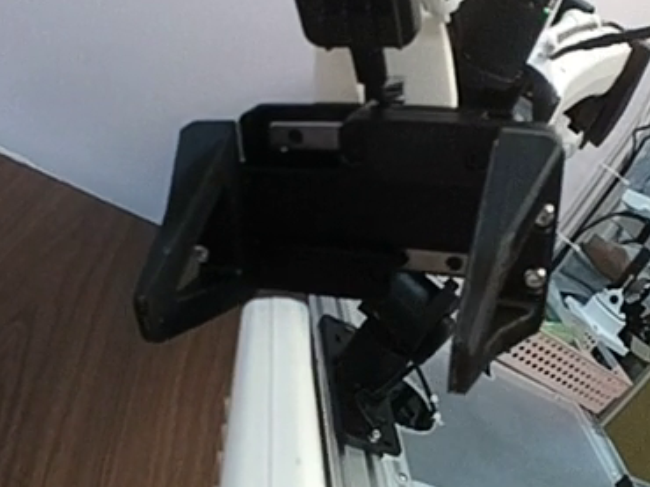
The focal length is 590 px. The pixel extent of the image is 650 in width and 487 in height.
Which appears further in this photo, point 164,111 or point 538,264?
point 164,111

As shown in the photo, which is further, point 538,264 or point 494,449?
point 494,449

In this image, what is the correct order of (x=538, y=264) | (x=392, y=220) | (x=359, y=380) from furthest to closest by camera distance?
(x=359, y=380)
(x=392, y=220)
(x=538, y=264)

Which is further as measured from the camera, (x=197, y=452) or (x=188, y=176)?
(x=197, y=452)

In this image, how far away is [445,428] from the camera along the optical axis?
62.2cm

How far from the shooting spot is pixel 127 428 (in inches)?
15.30

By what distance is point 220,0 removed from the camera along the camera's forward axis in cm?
61.6

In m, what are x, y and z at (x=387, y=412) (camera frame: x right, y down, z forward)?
(0.064, 0.168, 0.575)

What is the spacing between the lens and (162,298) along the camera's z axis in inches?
6.04

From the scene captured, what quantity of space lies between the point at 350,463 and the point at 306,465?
0.43 meters

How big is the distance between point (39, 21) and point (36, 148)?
15.5 cm

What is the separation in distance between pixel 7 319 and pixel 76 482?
0.15m

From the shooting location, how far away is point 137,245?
23.81 inches

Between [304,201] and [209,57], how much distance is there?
1.607 feet

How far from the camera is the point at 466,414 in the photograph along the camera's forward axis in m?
0.68

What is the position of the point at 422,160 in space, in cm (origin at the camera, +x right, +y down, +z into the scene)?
(3.1, -2.6, 18.4)

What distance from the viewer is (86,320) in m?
0.46

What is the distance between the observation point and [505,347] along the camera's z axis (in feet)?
0.53

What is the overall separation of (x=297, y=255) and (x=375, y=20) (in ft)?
0.29

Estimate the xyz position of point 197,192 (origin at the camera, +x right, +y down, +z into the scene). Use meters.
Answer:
(-0.037, -0.015, 0.171)

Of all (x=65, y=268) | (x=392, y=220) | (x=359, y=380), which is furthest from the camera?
(x=359, y=380)

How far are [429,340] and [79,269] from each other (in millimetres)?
328

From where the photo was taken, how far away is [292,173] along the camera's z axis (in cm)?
20.7
